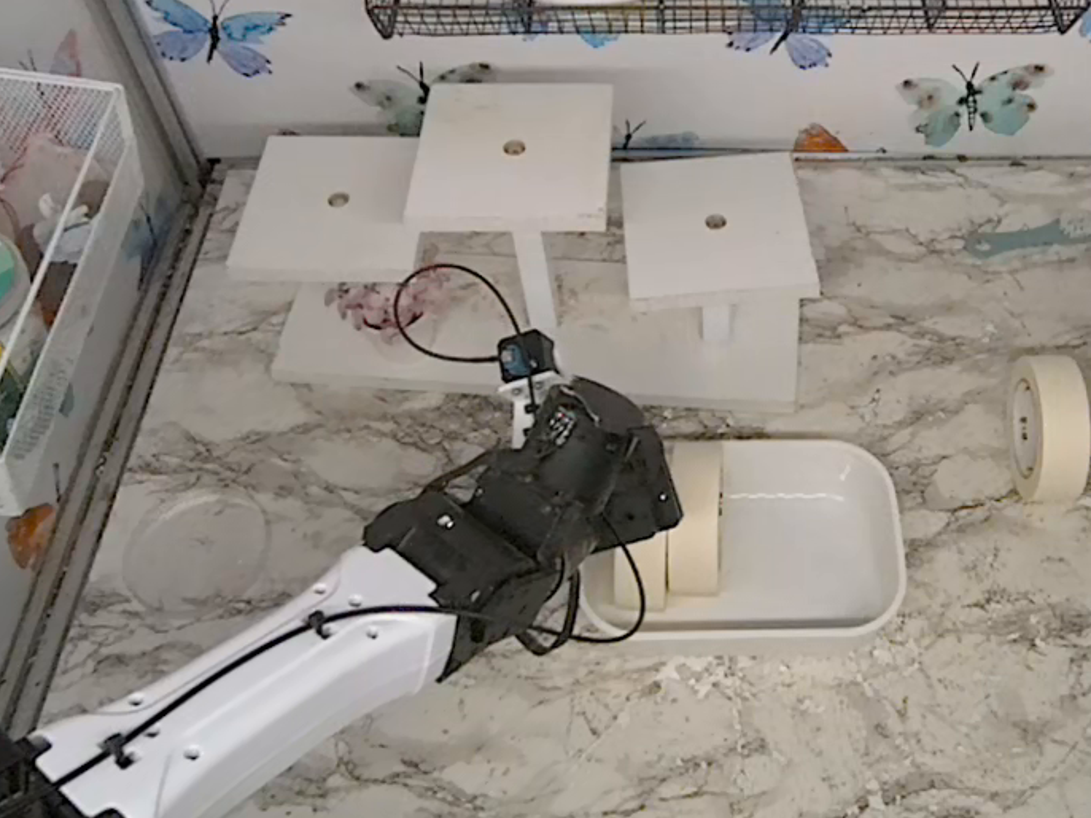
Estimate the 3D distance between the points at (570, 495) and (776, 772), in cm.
33.6
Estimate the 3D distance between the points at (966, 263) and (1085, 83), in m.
0.220
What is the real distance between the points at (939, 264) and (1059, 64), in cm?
23.8
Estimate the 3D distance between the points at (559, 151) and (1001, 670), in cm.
51.9
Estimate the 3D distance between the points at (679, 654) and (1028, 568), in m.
0.286
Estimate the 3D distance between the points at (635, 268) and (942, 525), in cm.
32.7
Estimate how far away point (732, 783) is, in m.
0.853
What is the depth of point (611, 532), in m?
0.763
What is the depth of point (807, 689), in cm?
89.3
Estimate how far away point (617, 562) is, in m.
0.854
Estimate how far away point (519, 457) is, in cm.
64.1
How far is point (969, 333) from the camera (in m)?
1.105
